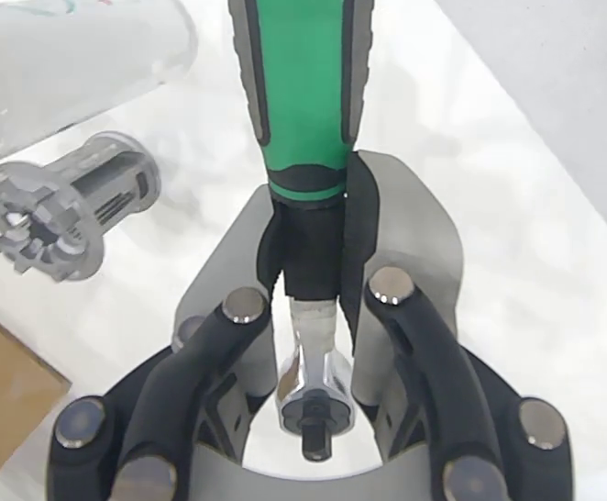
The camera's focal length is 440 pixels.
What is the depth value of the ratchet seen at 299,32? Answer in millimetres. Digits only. 79
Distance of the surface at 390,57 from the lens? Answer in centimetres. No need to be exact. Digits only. 15
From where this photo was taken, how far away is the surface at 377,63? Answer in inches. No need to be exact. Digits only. 6
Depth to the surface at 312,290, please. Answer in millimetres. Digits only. 129
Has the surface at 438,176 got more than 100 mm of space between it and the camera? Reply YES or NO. YES
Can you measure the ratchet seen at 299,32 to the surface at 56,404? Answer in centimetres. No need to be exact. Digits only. 37
